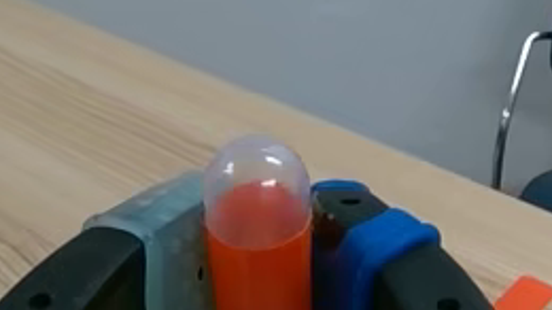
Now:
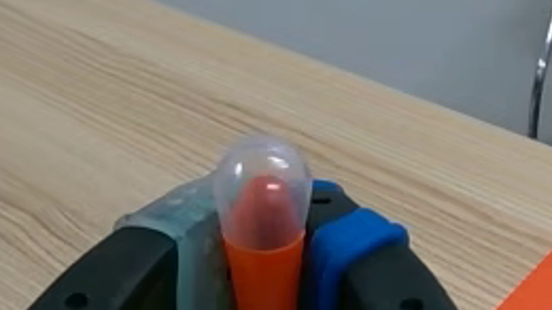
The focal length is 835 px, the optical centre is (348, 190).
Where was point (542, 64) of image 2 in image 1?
[506, 114]
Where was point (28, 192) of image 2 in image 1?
[9, 225]
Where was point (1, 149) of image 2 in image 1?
out of view
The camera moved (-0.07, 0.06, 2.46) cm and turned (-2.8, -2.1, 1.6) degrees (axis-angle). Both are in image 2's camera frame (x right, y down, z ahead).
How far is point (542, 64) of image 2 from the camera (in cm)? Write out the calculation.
In image 1: (506, 114)
Lens distortion: small
Without the rotation = (506, 114) rotated by (2.8, 2.1, -1.6) degrees = (536, 67)
Parallax in x = 536 − 542 = -6 px, too small to triangulate
Depth by eye ≈ 98.3 cm
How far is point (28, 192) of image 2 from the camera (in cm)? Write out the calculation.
In image 1: (9, 225)
Lens distortion: small
Without the rotation = (9, 225) rotated by (2.8, 2.1, -1.6) degrees = (45, 193)
Parallax in x = 45 − 28 = 17 px
Pixels from centre = 45 − 348 = -303 px
Depth = (focal length × move right − pixels from centre × move ahead) ÷ parallax = (835 × (-0.07) − (-303) × 2.46) ÷ 17 = (-58.45 − (-745.38)) ÷ 17 = 686.93 ÷ 17 = 40.4 cm
